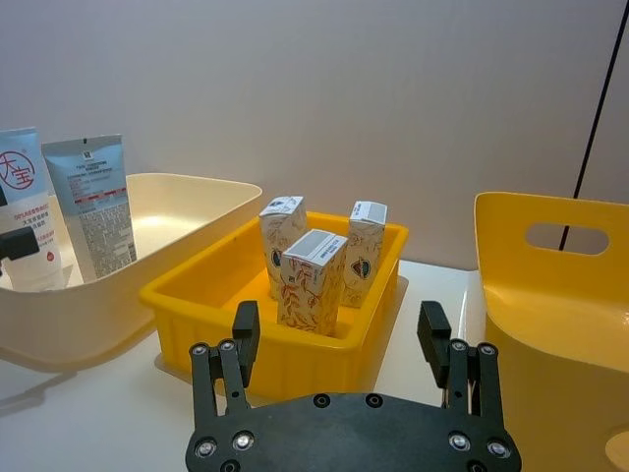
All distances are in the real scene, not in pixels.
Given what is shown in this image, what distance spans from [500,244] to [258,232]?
27.8cm

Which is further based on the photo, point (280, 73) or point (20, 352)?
point (280, 73)

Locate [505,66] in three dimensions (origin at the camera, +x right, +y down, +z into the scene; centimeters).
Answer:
(20.4, -18.3, 41.3)

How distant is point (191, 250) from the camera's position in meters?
0.40

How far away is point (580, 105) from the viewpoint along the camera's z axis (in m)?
0.40

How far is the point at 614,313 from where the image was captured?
40.6 centimetres

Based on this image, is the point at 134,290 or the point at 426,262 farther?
the point at 426,262

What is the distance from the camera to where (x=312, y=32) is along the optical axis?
0.47m

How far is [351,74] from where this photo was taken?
18.60 inches

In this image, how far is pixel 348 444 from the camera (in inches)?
4.17

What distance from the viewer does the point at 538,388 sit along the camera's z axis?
0.18m

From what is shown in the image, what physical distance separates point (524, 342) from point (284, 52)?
1.460 ft

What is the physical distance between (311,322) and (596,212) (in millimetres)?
320

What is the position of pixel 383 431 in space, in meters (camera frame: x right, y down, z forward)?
(0.019, 0.055, 0.109)

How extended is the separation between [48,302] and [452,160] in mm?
431

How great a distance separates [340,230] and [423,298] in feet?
0.41

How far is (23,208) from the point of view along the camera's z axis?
0.38 m

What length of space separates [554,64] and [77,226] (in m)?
0.52

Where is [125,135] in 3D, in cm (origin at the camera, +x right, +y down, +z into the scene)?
(-31.5, -16.7, 63.3)

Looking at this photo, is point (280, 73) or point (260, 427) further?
point (280, 73)

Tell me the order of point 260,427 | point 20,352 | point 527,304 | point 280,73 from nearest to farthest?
point 260,427 → point 20,352 → point 527,304 → point 280,73

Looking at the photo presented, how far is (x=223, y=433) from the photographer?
0.11m

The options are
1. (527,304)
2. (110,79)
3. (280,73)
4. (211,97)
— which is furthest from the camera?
(110,79)
